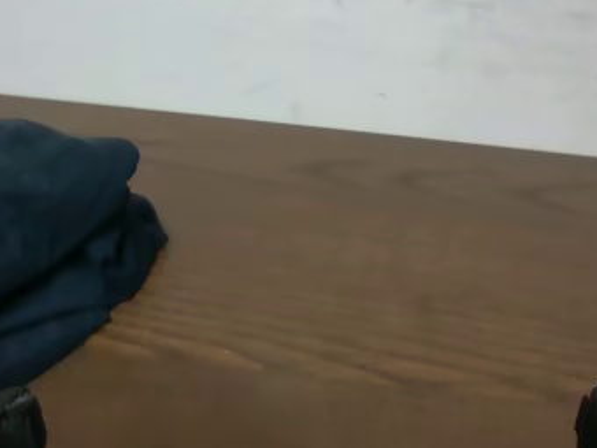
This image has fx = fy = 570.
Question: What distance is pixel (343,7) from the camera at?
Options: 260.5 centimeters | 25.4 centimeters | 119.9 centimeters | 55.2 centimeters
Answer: 55.2 centimeters

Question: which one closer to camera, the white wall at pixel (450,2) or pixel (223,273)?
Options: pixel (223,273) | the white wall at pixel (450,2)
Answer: pixel (223,273)

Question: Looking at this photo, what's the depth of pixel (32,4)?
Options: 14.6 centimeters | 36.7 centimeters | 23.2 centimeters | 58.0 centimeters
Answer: 58.0 centimeters

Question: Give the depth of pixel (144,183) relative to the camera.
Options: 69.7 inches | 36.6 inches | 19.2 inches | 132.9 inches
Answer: 19.2 inches

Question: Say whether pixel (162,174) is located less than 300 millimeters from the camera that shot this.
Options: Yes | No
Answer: No

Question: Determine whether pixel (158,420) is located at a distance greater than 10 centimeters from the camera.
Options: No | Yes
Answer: Yes

